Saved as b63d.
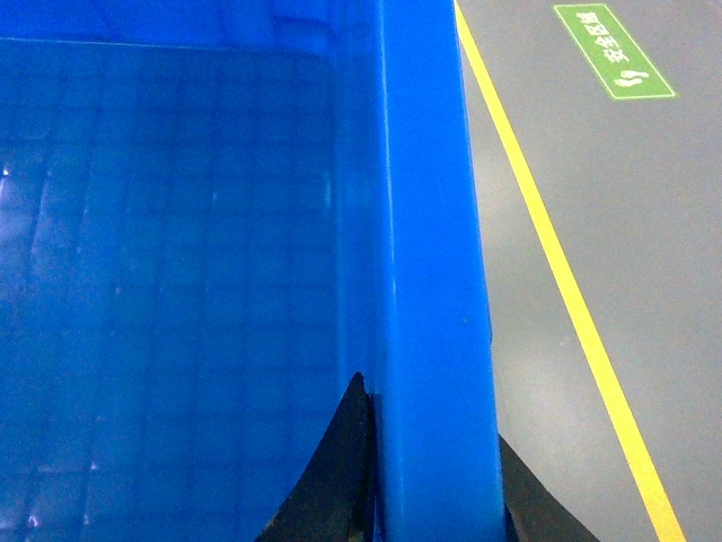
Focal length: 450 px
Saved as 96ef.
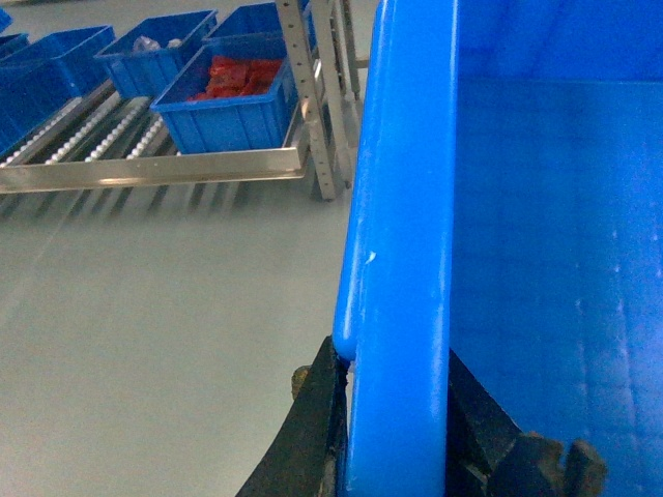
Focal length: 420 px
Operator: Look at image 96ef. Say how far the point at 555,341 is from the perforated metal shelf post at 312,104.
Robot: 105.8 centimeters
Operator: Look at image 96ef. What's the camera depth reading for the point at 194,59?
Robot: 134.8 centimeters
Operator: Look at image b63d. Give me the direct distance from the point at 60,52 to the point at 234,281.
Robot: 17.0 centimeters
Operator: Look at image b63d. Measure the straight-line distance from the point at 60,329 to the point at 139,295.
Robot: 3.9 centimeters
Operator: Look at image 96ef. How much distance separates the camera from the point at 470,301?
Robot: 23.2 centimeters
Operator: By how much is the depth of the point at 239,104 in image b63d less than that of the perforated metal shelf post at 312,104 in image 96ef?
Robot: 89.0 centimeters
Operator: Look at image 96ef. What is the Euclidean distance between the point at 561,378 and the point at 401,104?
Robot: 18.5 centimeters
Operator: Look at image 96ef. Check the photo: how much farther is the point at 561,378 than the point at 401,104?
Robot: 12.9 centimeters
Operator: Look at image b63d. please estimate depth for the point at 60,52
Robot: 25.5 centimeters
